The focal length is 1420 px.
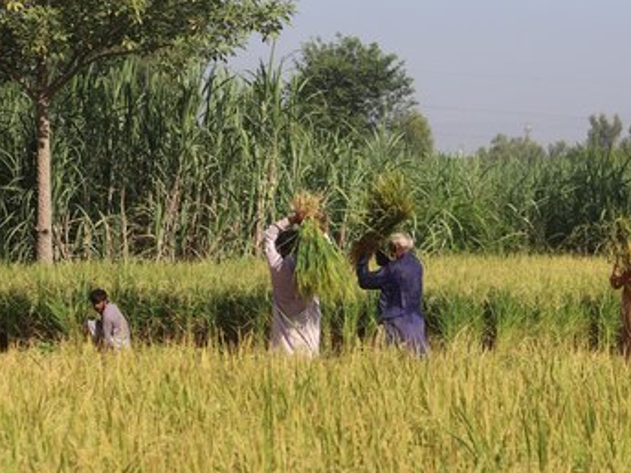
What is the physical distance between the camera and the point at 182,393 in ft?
20.8

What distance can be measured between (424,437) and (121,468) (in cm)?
128

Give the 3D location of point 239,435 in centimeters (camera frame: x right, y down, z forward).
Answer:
(-27, 72, 522)

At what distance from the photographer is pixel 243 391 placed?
21.6ft

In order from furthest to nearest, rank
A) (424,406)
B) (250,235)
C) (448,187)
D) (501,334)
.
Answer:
(448,187) → (250,235) → (501,334) → (424,406)

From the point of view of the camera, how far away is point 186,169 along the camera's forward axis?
1830 centimetres

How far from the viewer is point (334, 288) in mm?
9344

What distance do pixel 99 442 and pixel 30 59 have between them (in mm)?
14811

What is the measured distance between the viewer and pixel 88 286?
13.6 m

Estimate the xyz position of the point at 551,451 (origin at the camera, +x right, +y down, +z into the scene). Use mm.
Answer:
(847, 775, 5101)

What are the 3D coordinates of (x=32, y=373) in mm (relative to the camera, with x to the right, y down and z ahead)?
(-1401, 675, 7172)

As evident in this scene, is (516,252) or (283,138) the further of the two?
(516,252)

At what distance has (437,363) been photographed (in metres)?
7.28

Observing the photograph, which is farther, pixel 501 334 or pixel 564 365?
pixel 501 334

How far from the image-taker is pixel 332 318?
42.5ft

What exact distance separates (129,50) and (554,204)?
31.8ft

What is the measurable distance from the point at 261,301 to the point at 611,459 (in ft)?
27.7

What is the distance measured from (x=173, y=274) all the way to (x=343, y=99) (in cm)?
5059

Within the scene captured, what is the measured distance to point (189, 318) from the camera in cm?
1271

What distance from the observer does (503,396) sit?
612cm

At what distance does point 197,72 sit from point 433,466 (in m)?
15.0

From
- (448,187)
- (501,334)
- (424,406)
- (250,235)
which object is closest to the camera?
(424,406)

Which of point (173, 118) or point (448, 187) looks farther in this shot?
point (448, 187)
